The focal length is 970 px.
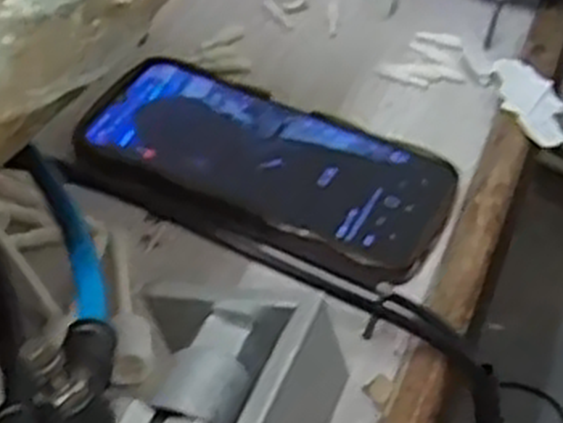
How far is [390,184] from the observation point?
445mm

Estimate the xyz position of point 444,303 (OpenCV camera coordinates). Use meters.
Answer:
(0.066, 0.038, 0.399)

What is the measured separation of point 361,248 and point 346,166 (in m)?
0.050

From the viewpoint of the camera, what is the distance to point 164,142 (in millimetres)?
450

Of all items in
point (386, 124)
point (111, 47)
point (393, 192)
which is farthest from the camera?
point (386, 124)

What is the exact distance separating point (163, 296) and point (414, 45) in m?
0.291

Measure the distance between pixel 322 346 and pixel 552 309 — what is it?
4.078 ft

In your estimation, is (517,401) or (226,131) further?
(517,401)

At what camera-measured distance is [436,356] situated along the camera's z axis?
37.0cm

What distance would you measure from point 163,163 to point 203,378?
186 mm

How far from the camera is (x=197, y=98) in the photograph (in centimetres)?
47.3

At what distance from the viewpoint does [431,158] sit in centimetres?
45.8

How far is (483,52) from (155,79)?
177 millimetres

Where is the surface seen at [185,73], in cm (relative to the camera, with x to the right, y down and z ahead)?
(-4.8, -6.8, 48.8)

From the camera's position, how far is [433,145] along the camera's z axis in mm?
471

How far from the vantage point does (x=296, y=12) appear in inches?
21.61

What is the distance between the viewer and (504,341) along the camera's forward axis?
1.366 meters

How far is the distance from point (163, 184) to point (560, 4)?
27.2cm

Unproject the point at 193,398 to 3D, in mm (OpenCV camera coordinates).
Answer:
(-24, 52, 267)

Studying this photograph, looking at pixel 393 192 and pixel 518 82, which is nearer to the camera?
pixel 393 192

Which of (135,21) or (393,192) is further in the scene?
(393,192)

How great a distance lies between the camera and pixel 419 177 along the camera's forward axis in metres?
0.446

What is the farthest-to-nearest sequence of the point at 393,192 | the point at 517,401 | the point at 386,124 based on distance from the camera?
the point at 517,401, the point at 386,124, the point at 393,192
